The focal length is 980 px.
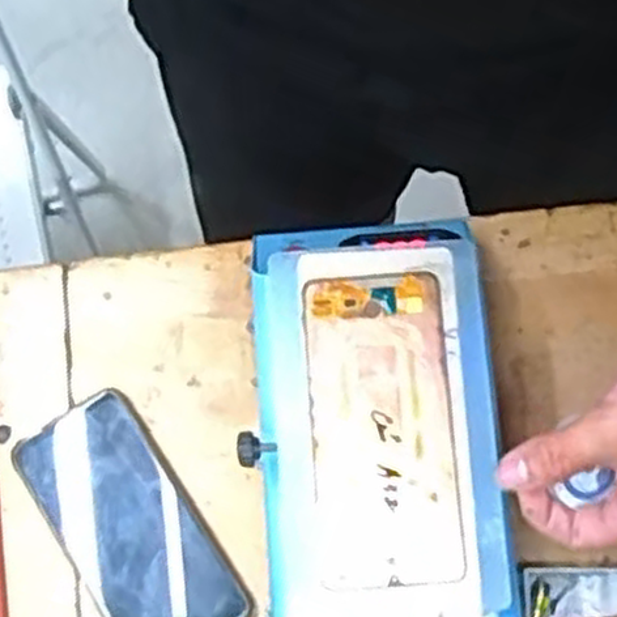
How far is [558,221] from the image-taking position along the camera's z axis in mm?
648

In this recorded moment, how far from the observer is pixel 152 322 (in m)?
0.641

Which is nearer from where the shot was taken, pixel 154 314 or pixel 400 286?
pixel 400 286

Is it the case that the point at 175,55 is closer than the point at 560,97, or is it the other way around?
the point at 560,97

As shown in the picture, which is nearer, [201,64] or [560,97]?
[560,97]

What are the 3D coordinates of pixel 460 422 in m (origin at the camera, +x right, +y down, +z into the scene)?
(0.076, 0.057, 0.482)

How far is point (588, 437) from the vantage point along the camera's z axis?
1.445ft

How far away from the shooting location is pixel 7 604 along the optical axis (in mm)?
588

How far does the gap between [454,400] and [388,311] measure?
0.183 ft

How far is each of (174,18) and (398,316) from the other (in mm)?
230

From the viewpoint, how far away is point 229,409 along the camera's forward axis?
626 mm

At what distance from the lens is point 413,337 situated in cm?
49.3

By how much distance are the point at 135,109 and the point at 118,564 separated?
98.9cm

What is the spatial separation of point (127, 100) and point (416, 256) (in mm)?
1054

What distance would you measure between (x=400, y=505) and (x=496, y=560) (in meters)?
0.053

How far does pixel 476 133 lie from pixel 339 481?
0.750 feet

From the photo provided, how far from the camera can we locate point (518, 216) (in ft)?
2.140

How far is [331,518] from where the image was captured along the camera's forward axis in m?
0.469

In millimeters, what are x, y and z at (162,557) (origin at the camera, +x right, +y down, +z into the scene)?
(-87, 150, 590)

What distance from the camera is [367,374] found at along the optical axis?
19.28 inches

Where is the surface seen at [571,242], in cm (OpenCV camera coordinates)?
(17.4, -4.3, 64.3)
